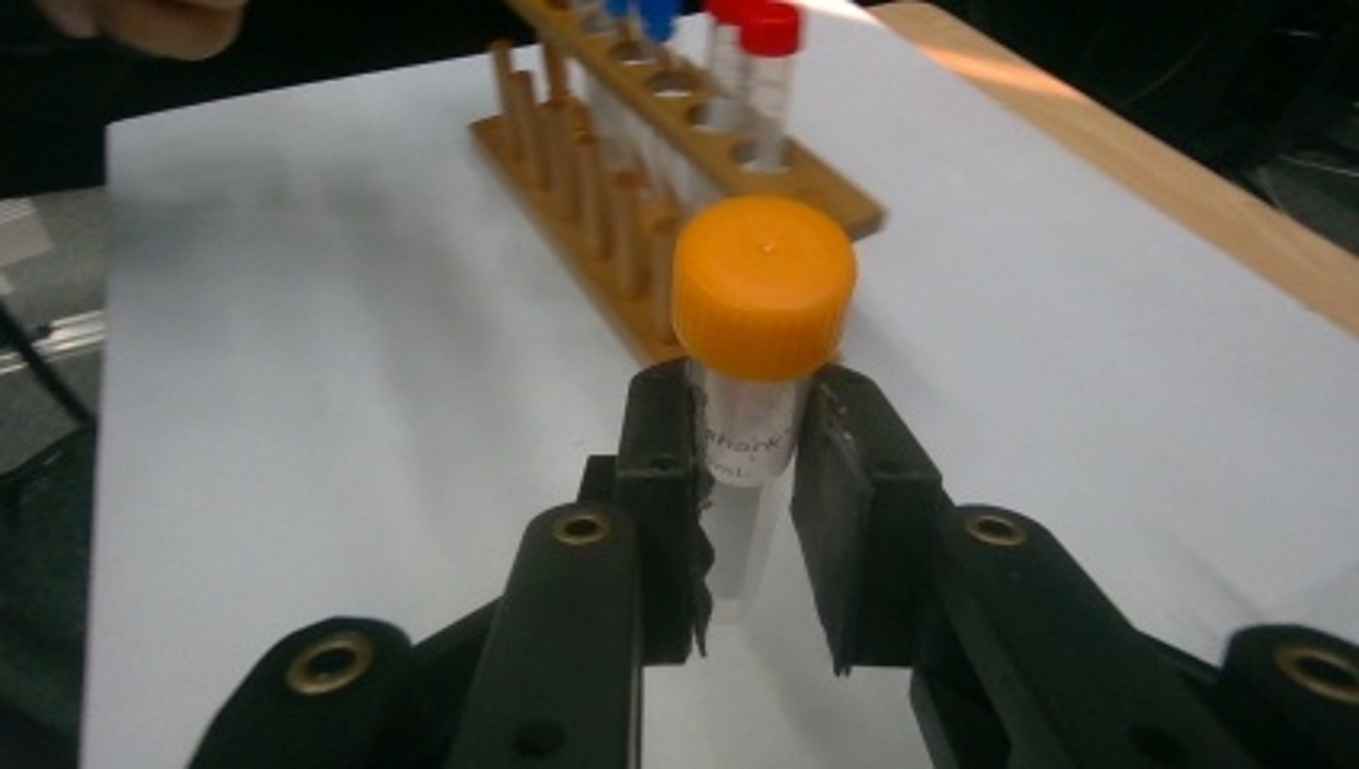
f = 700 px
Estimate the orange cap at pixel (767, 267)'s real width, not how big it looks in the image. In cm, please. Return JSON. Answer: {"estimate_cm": 1.6}
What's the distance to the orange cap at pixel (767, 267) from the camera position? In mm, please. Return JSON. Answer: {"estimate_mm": 62}
